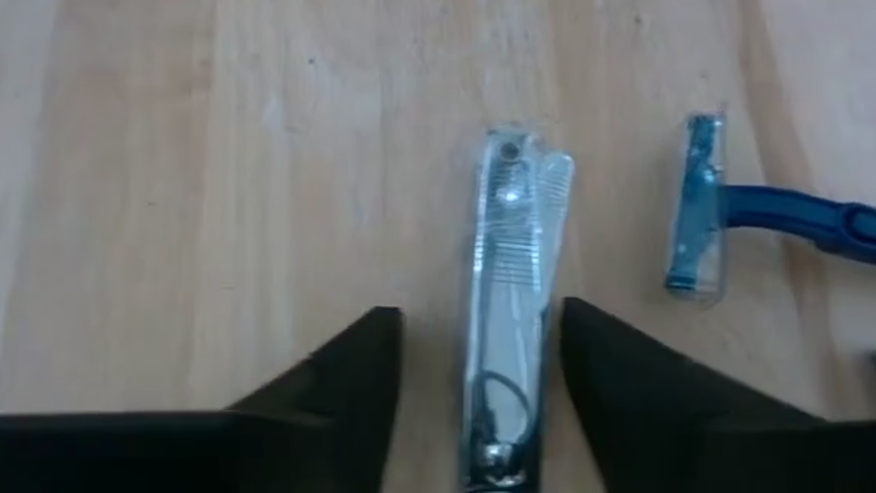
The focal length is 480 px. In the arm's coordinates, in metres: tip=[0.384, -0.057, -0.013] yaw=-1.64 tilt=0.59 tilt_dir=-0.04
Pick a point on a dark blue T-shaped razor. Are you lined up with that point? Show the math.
Dark blue T-shaped razor: at (854, 231)
Going straight down, the gripper lands at: (480, 315)
Offset right in the image ≈ 0.070 m
Offset up in the image ≈ 0.013 m
Image right, in the arm's axes = (cos(yaw), sin(yaw)) = (cos(-1.64), sin(-1.64)) = (-0.069, -0.998)
Image up, in the arm's axes = (-sin(yaw), cos(yaw)) = (0.998, -0.069)
Move = offset right * image right + offset up * image up = 0.070 * (-0.069, -0.998) + 0.013 * (0.998, -0.069) = (0.008, -0.071) m
Goal = tip + move = (0.384, -0.057) + (0.008, -0.071) = (0.392, -0.128) m
Distance to move = sqrt(0.008^2 + (-0.071)^2) = 0.071 m
Lined up (within 0.02 m)? 0.071 >= 0.02, so no
